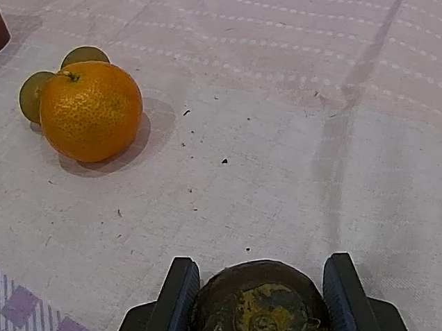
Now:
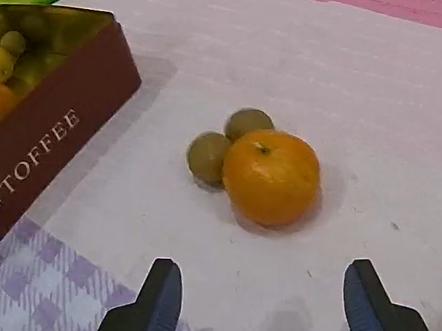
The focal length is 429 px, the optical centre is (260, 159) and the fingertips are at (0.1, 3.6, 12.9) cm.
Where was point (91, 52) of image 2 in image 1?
out of view
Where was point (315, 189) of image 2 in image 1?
[134, 123]
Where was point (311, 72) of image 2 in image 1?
[172, 18]
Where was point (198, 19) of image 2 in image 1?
out of view
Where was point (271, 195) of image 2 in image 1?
[74, 124]
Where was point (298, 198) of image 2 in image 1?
[106, 129]
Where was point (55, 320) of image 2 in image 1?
out of view
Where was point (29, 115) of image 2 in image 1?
out of view
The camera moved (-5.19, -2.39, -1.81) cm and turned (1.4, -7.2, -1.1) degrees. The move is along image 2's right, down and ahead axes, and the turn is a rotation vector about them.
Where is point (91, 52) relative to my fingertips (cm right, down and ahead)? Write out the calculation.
Same point in image 1: out of view, so can't triangulate
Depth ≈ 22.7 cm
Right of the camera ≈ -9.7 cm
Down from the camera ≈ -6.2 cm
From the fingertips = (right, down, depth) − fingertips = (-9.7, -6.2, 22.7) − (0.1, 3.6, 12.9) = (-9.8, -9.8, 9.8) cm
Is that point where the fingertips would close? no
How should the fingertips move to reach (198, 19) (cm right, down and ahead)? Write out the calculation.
Same point in image 1: out of view, so can't triangulate
Depth ≈ 31.8 cm
Right of the camera ≈ -4.9 cm
Down from the camera ≈ -10.9 cm
From the fingertips = (right, down, depth) − fingertips = (-4.9, -10.9, 31.8) − (0.1, 3.6, 12.9) = (-5.0, -14.5, 18.9) cm
Is that point where the fingertips would close? no
